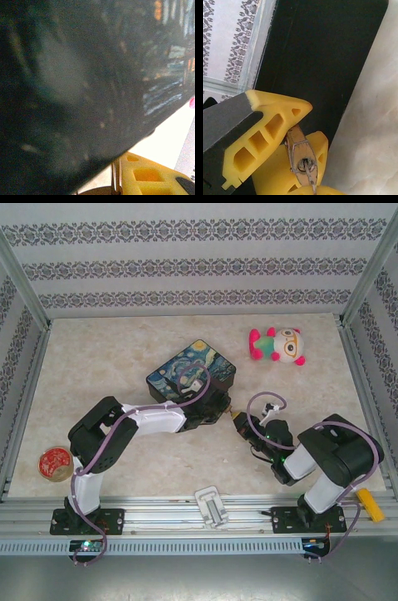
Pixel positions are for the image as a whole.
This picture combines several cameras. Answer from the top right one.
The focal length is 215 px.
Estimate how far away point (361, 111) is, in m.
0.176
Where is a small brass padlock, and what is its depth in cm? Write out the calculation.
Pixel: (300, 154)
Endpoints: (289, 159), (314, 153)
Span in pixels = sqrt((314 - 289)^2 + (159 - 153)^2) = 26 px
Real span ≈ 1.3 cm
Distance from the camera = focal length * real span / span in pixels = 215 * 1.3 / 26 = 10.8 cm
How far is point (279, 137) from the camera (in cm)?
11.5
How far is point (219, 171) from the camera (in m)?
0.096
